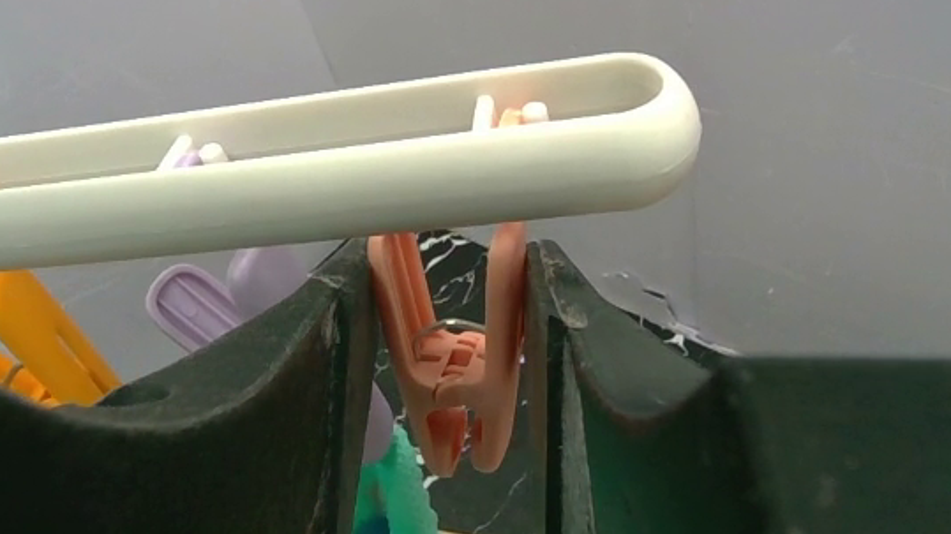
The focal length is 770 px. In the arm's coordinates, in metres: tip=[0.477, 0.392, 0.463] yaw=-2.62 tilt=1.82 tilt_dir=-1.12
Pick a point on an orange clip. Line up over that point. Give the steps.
Orange clip: pixel (454, 358)
Going straight down, the gripper lands at: (449, 255)
Offset right in the picture ≈ -0.002 m
Offset up in the picture ≈ -0.016 m
Picture right, in the arm's axes = (cos(yaw), sin(yaw)) = (cos(-2.62), sin(-2.62)) = (-0.867, -0.498)
Picture up, in the arm's axes = (-sin(yaw), cos(yaw)) = (0.498, -0.867)
Move = offset right × picture right + offset up × picture up = -0.002 × (-0.867, -0.498) + (-0.016) × (0.498, -0.867) = (-0.006, 0.015) m
Target = tip + move = (0.477, 0.392) + (-0.006, 0.015) = (0.471, 0.407) m
Distance to move = √((-0.006)² + 0.015²) = 0.016 m
Lined up to begin with (within 0.02 m)? 0.016 < 0.02, so yes
